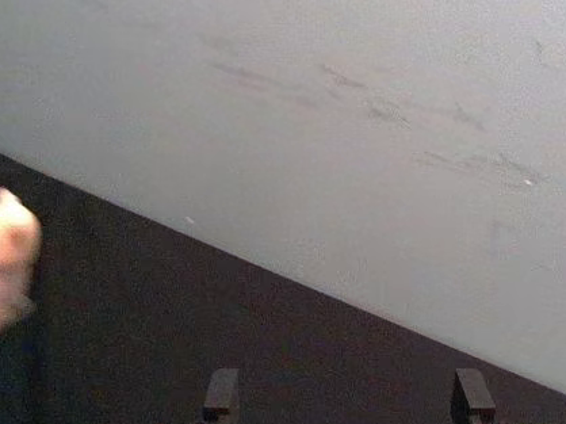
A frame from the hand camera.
3D distance between the spot at pixel column 22, row 132 and the spot at pixel column 438, row 104 ... 409 millimetres
3D dist the spot at pixel column 39, row 54 to the spot at pixel column 524, row 165 ... 437 millimetres
the spot at pixel column 184, row 34 distance from the spot at pixel column 100, row 190 ... 182 millimetres
